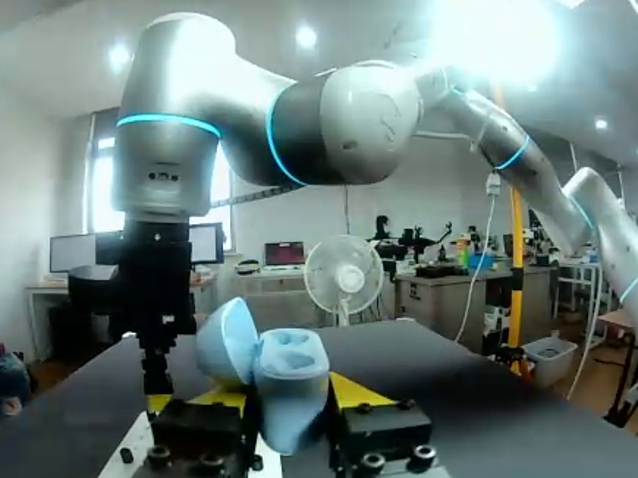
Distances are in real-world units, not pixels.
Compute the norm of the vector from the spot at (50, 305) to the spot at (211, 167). 3.01 m
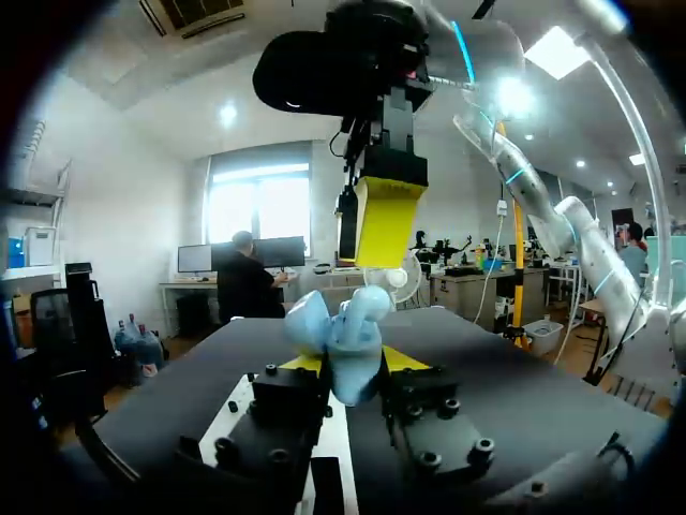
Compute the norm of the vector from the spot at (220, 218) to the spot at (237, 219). 0.29 m
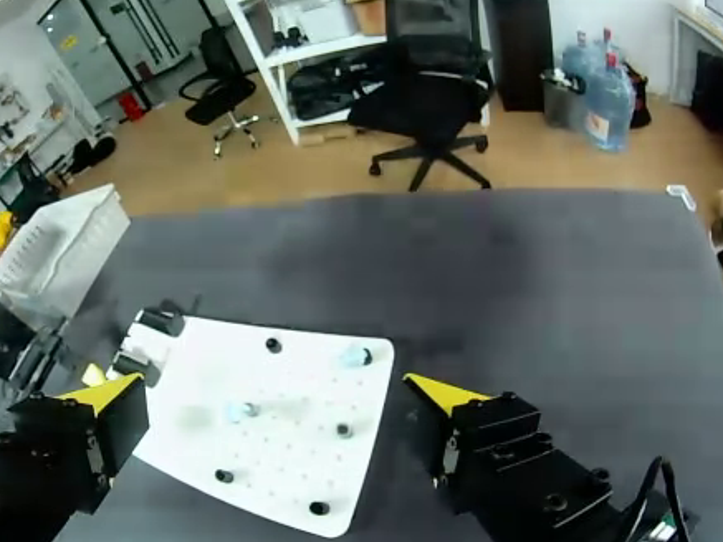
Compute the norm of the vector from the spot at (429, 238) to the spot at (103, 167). 3.88 m
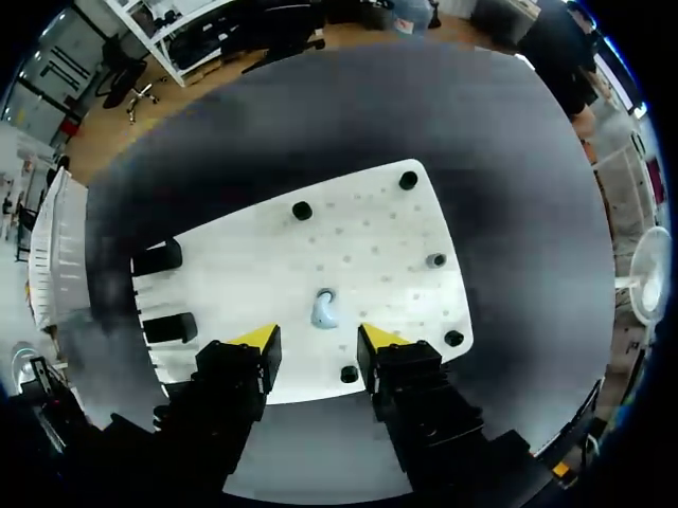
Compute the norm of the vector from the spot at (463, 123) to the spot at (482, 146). 0.03 m
